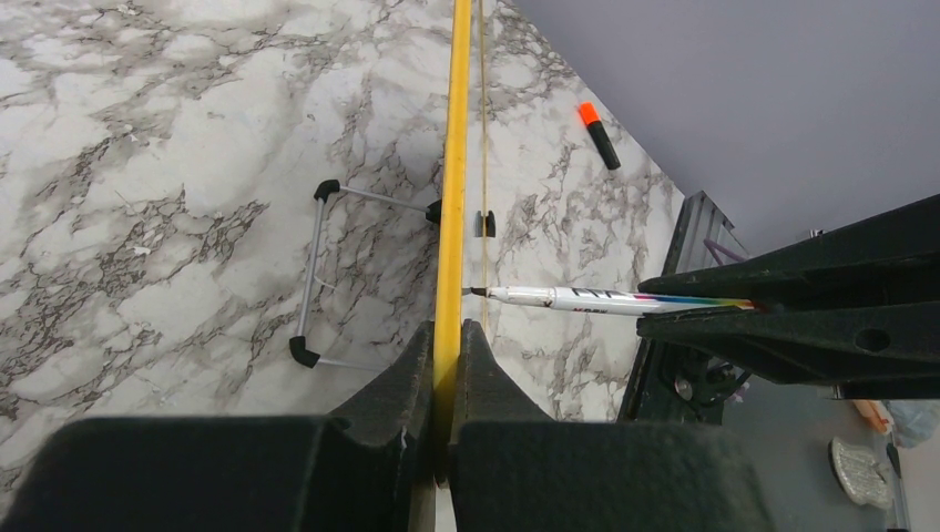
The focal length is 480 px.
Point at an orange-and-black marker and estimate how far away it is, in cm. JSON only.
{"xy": [589, 115], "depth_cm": 70.0}
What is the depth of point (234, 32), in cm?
41.4
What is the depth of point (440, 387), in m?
0.091
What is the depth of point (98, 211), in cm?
30.1
